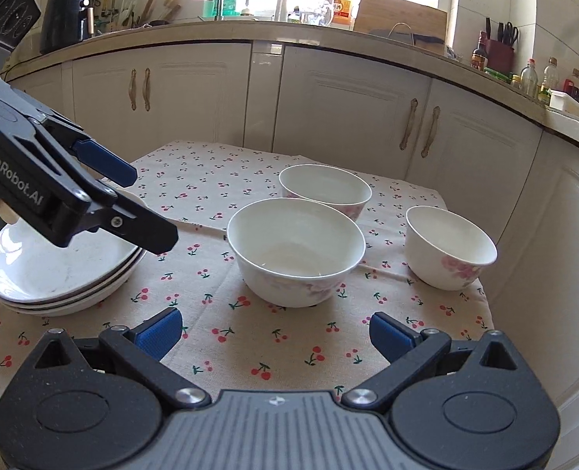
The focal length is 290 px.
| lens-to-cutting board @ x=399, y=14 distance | 0.821m |
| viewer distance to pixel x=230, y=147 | 0.558m |
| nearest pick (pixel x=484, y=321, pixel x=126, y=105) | Pixel x=484, y=321 |
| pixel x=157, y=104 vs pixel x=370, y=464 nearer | Pixel x=370, y=464 |
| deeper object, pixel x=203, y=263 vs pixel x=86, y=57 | Pixel x=86, y=57 |
